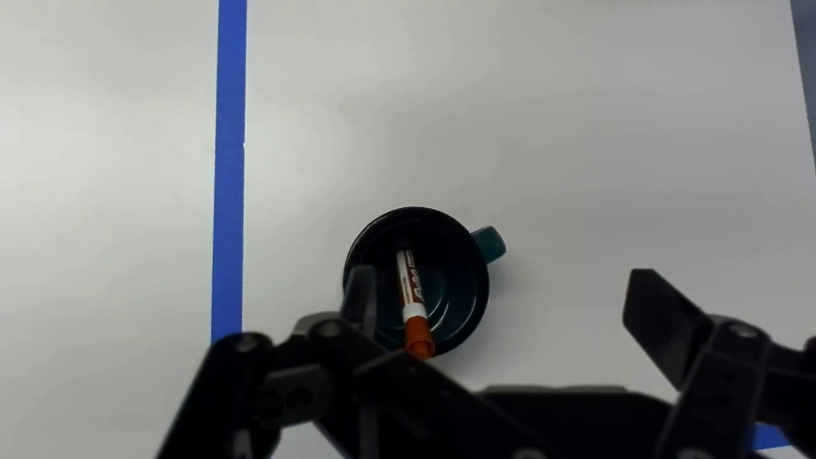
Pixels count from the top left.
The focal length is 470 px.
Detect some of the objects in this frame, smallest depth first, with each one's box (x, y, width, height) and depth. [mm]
orange marker: [397, 249, 38, 111]; 301 mm
dark teal mug: [342, 207, 164, 148]; 367 mm

